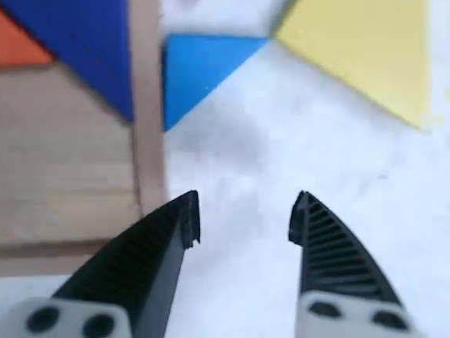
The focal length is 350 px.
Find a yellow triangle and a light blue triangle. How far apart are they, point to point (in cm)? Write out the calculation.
Yellow triangle: at (371, 34), depth ≈ 11.9 cm
Light blue triangle: at (196, 65), depth ≈ 12.4 cm
Difference across the image ≈ 6.0 cm
Depth difference = 12.4 - 11.9 = 0.5 cm
Straight-line distance = √(difference across the image² + depth difference²) = √(6.0² + 0.5²) = 6.0 cm
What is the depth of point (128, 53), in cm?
12.3
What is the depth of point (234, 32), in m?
0.123
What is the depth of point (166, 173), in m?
0.143
